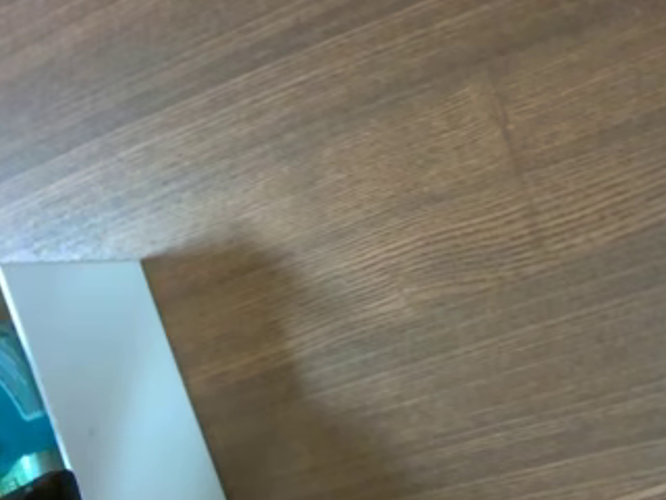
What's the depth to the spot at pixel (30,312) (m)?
about 0.286 m
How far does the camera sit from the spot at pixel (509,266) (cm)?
about 32.7 cm
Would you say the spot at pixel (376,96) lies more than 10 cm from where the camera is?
yep
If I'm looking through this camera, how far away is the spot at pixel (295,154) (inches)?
about 14.1 in
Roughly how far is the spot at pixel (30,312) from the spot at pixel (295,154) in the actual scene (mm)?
about 145 mm
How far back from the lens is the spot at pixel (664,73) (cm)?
about 30.6 cm
